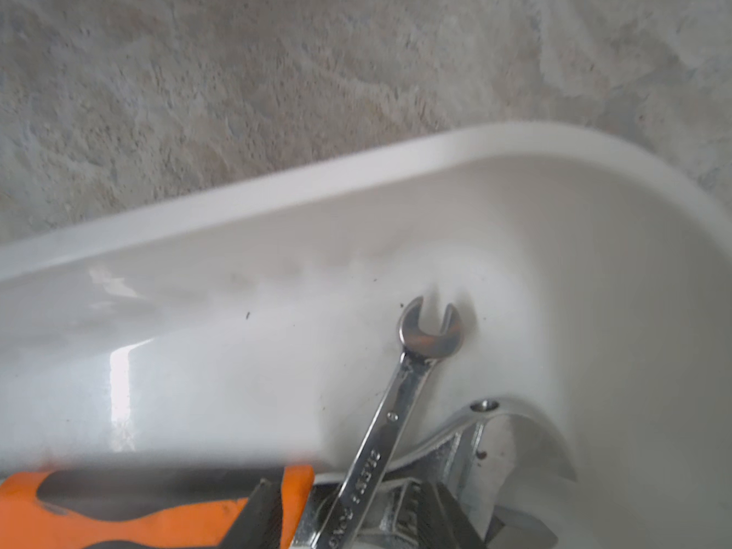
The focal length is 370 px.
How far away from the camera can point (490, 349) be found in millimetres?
131

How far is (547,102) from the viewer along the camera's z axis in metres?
0.143

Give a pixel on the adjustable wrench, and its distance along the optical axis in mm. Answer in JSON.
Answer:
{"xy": [135, 526], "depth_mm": 101}

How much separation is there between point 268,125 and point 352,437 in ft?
0.355

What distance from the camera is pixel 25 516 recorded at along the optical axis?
100mm

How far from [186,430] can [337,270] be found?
72 millimetres

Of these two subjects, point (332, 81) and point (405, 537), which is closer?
point (405, 537)

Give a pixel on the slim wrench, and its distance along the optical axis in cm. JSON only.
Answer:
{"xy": [385, 425], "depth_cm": 12.0}

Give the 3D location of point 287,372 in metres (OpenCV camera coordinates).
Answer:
(-0.027, 0.031, 0.125)

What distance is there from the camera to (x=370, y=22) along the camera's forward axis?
0.141 metres

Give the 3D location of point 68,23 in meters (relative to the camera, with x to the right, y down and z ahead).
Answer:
(-0.111, -0.087, 0.134)

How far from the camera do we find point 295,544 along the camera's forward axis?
0.112 meters

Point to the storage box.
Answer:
[236, 198]

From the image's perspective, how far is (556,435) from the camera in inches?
5.07

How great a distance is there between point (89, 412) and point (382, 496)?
0.100 m

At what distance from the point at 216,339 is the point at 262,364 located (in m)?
0.018

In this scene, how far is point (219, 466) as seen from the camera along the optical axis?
0.121m

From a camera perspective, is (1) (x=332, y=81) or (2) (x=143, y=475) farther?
(1) (x=332, y=81)

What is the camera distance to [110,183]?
0.131 m
